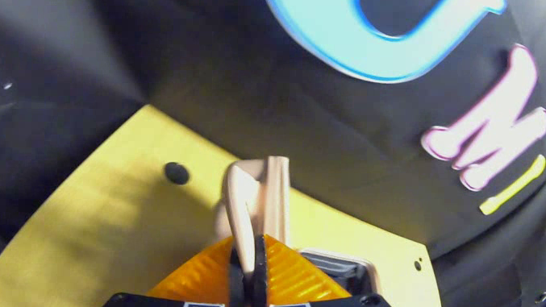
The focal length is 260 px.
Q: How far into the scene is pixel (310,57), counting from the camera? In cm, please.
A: 34.4 cm.
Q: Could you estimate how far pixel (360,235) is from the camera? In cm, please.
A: 67.2 cm.
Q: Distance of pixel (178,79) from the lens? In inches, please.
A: 16.1 in.
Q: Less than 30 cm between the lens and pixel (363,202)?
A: No.
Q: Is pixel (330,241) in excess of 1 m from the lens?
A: No.
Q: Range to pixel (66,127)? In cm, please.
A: 41.5 cm.
